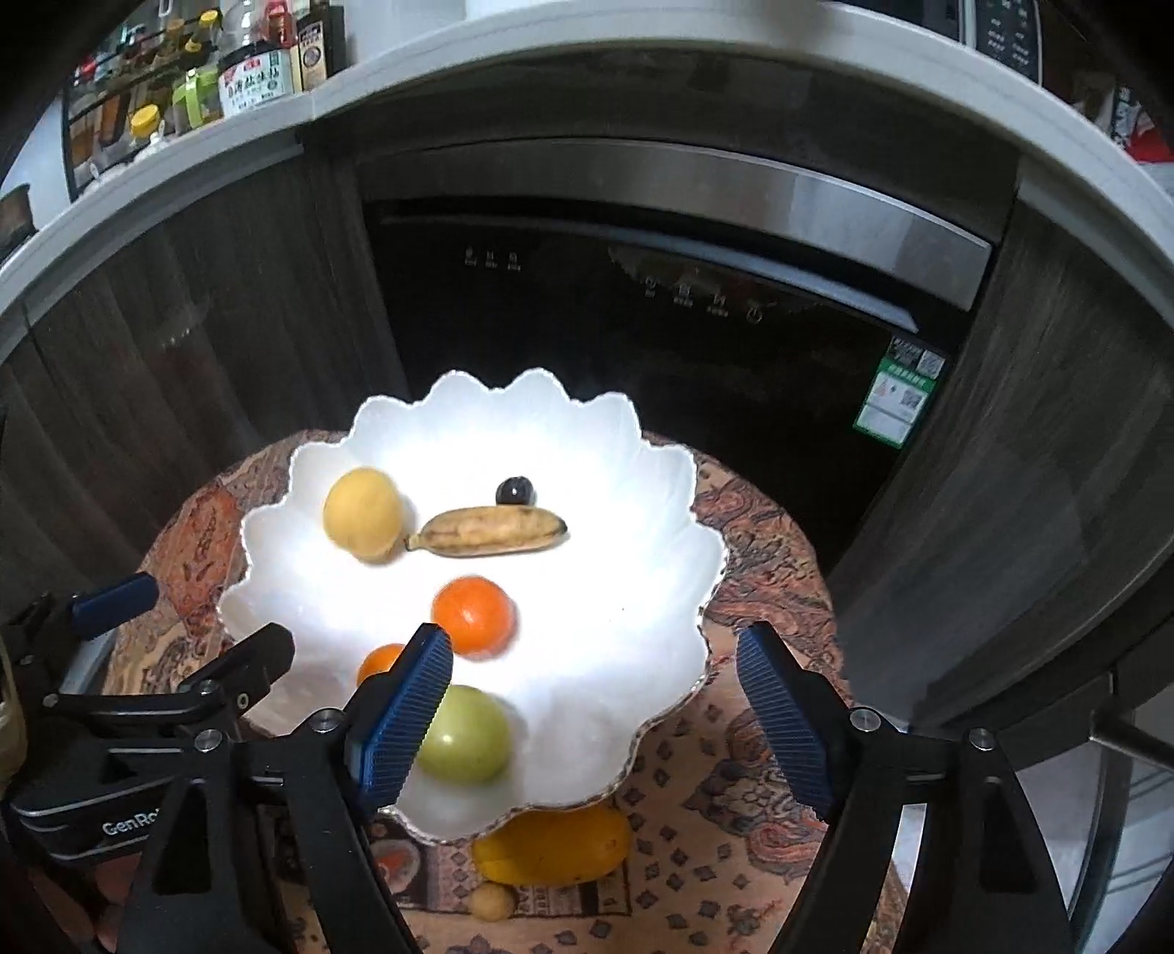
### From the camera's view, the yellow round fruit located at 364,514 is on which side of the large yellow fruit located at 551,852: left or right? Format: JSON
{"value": "left"}

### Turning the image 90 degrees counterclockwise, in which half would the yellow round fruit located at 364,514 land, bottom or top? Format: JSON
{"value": "bottom"}

